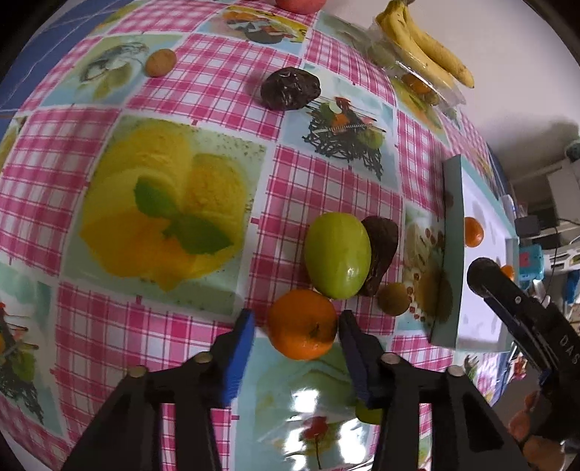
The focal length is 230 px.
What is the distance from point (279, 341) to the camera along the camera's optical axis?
10.4 centimetres

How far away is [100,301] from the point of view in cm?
9.2

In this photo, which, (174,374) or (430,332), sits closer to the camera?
(174,374)

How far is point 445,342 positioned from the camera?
0.516ft

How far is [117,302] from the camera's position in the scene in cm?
9.6

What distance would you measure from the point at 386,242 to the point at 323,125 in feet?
0.365

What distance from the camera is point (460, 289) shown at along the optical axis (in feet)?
0.530

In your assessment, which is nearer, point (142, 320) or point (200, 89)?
point (142, 320)

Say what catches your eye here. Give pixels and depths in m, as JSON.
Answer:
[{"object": "dark avocado", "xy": [379, 253], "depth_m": 0.135}, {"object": "kiwi", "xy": [392, 298], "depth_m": 0.145}, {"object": "green fruit", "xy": [337, 259], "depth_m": 0.115}]

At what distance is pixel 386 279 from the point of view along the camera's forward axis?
0.548 feet

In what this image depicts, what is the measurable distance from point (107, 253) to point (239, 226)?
3.27 inches

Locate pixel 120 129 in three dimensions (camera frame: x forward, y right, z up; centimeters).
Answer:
(11.3, -11.7, 7.6)

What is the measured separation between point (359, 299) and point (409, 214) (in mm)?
98

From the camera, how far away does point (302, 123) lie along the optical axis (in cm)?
16.8

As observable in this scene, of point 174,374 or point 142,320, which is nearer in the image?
point 174,374

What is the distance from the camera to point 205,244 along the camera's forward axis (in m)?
0.123

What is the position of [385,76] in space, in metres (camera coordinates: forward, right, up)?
(0.244, 0.131, 0.228)

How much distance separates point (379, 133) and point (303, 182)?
0.378 ft
